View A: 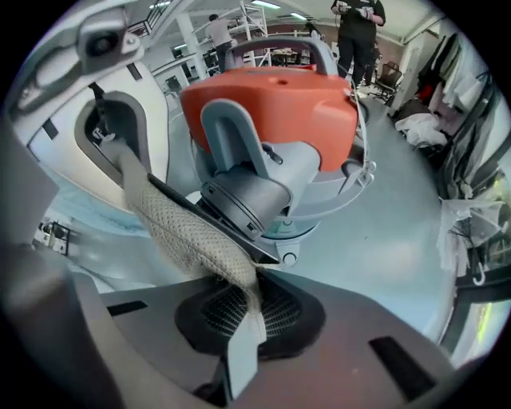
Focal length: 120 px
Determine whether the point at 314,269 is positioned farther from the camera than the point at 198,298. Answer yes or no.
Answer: yes
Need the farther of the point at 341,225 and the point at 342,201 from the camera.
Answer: the point at 341,225
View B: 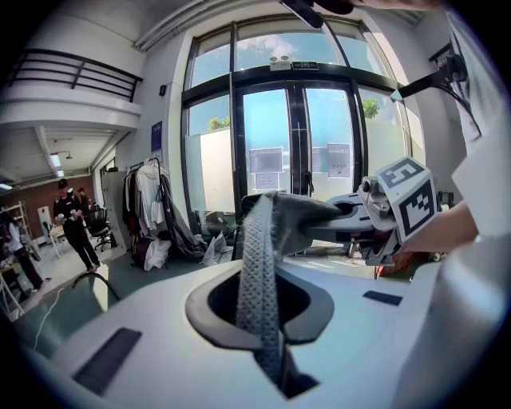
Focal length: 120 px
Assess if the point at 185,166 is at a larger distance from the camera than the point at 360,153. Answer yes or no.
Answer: yes
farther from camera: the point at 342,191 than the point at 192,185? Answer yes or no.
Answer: no
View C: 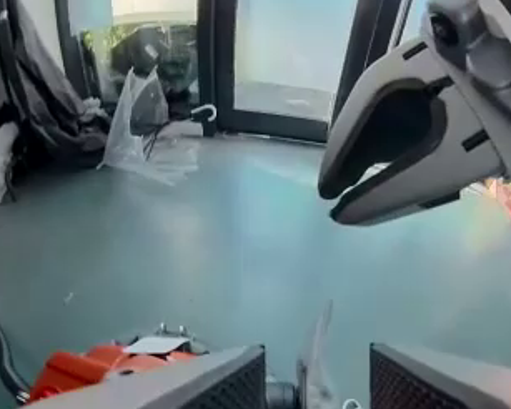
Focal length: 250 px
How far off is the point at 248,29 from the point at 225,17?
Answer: 13.4 cm
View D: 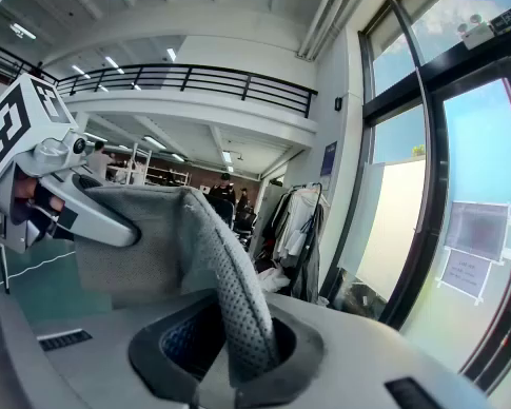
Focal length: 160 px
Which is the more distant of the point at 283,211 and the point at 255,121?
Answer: the point at 255,121
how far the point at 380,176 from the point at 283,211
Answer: 120.5 cm
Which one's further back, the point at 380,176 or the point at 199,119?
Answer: the point at 199,119
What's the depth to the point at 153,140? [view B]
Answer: 150.4 cm
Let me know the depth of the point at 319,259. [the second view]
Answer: 153.3 cm
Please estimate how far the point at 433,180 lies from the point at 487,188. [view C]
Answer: 191.5 cm
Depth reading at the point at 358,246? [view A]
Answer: 37.2 cm
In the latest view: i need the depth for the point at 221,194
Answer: 313.8 cm
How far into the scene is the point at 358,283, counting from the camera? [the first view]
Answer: 31.8 cm
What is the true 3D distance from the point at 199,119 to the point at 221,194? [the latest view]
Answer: 149.1 cm
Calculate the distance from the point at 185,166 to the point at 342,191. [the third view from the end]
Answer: 238.9 cm
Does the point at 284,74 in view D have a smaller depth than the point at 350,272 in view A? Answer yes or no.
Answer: no
